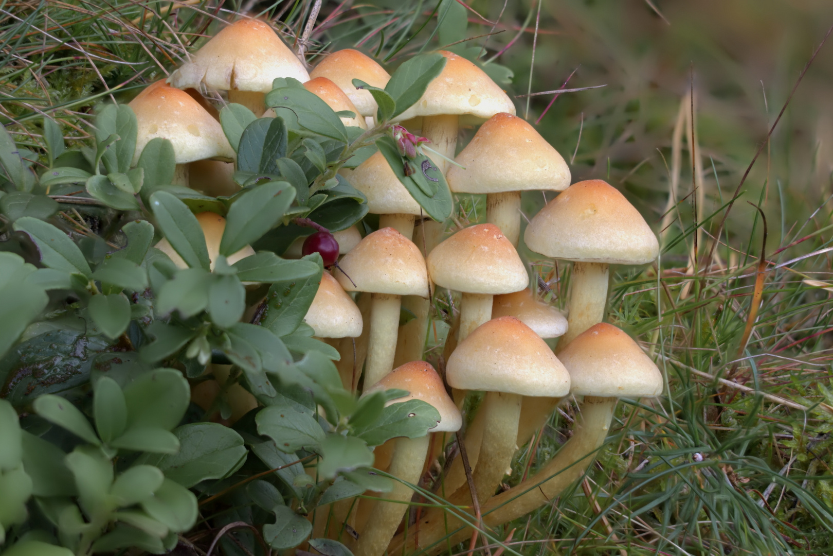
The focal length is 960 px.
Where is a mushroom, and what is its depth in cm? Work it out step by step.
Pixel: (591, 249)
Endpoints: (526, 441), (605, 184)
Span in the image = √((605 - 526)² + (441 - 184)²) = 269 px
Real span ≈ 7.5 cm
Distance = focal length × real span / span in the image = 960 × 7.5 / 269 = 26.8 cm
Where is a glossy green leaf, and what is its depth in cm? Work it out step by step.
Pixel: (201, 454)
Endpoints: (141, 462), (242, 444)
Span in the image = √((242 - 141)² + (462 - 444)²) = 103 px
Real span ≈ 2.2 cm
Distance = focal length × real span / span in the image = 960 × 2.2 / 103 = 20.5 cm
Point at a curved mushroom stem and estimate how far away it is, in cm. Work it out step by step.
Pixel: (576, 323)
Endpoints: (523, 444), (601, 262)
Span in the image = √((601 - 523)² + (444 - 262)²) = 198 px
Real span ≈ 5.9 cm
Distance = focal length × real span / span in the image = 960 × 5.9 / 198 = 28.6 cm
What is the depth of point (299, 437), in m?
0.211
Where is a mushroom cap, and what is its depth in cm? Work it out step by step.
Pixel: (240, 61)
Endpoints: (168, 77), (293, 52)
Span in the image = √((293 - 168)² + (77 - 52)²) = 127 px
Real span ≈ 3.5 cm
Distance = focal length × real span / span in the image = 960 × 3.5 / 127 = 26.5 cm
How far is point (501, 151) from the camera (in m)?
0.267
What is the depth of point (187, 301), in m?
0.178
